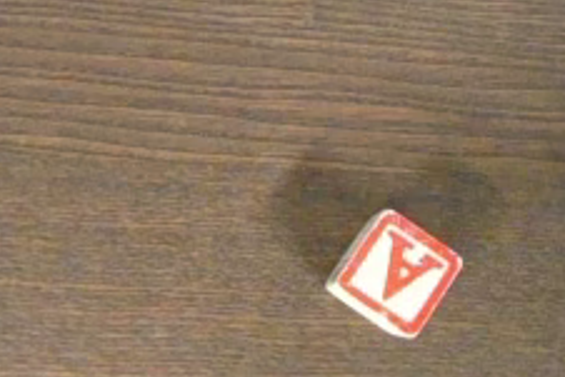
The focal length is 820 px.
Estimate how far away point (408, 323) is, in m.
0.249
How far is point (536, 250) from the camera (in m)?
0.286
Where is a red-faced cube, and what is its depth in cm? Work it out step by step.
Position in the image: (396, 273)
Edges: (353, 246), (439, 303)
Span in pixels = √((439 - 353)² + (303 - 246)²) = 103 px
Real span ≈ 3.2 cm
Depth = focal length · real span / span in pixels = 820 · 3.2 / 103 = 25.5 cm
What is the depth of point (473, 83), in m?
0.290
